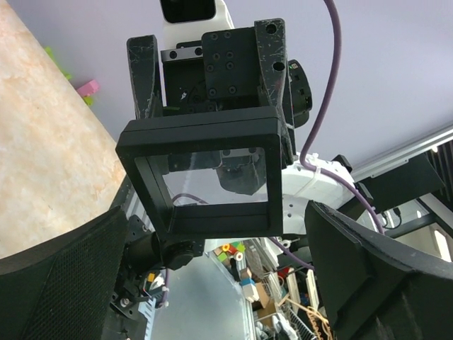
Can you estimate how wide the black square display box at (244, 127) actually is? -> Just about 2.6 inches.
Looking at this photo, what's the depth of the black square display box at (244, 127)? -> 4.7 inches, roughly.
